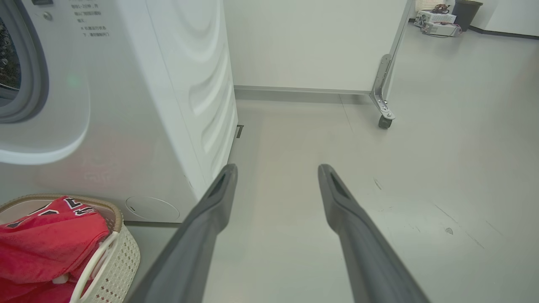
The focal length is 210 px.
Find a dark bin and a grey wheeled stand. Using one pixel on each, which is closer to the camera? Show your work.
Dark bin: pixel (465, 11), depth ≈ 249.4 cm
Grey wheeled stand: pixel (384, 123), depth ≈ 79.4 cm
Comparison: 79.4 < 249.4
Closer to the camera: grey wheeled stand
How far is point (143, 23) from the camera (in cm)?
23.5
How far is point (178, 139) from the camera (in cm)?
33.8
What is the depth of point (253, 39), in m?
0.768
